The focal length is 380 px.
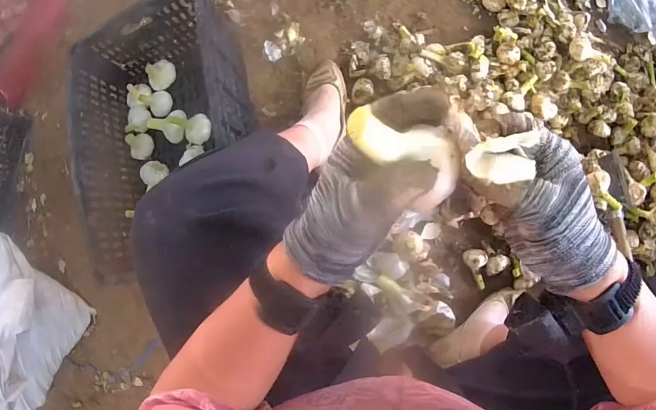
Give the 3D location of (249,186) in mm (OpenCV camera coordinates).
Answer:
(-74, -16, 348)

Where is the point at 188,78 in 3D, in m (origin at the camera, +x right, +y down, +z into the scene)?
(-0.294, -0.250, 0.715)

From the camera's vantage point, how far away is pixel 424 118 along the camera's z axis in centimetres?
22.1

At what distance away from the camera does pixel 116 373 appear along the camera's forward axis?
2.265 feet

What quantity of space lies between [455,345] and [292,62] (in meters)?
0.59

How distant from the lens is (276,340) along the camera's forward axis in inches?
11.09

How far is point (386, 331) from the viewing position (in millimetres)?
646

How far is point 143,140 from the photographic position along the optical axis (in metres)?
0.65

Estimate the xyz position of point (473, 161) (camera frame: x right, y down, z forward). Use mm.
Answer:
(79, -24, 197)

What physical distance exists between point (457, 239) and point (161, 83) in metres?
0.63

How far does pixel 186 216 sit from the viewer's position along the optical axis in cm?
30.0

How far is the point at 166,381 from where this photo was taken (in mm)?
279

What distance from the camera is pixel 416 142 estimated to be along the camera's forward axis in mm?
213

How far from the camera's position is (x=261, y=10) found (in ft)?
2.29
